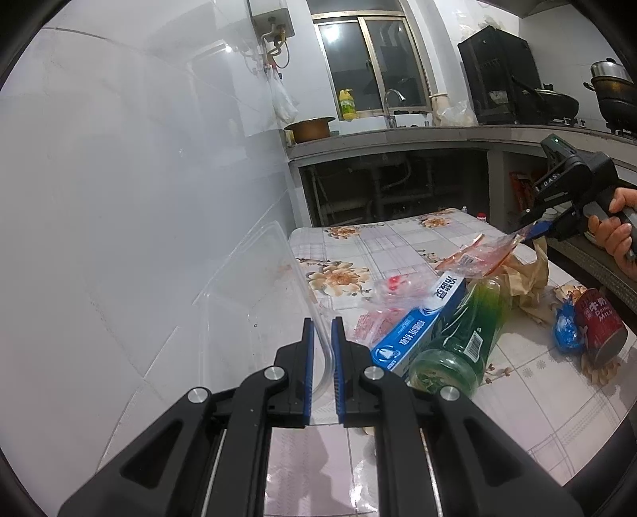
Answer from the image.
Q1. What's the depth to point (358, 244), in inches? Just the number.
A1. 23.7

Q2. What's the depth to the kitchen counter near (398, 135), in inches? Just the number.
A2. 38.5

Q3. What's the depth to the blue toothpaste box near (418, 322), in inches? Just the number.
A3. 9.8

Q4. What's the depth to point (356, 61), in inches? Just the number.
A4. 51.0

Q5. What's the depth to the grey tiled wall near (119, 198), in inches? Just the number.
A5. 5.7

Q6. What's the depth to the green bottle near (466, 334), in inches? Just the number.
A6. 7.4

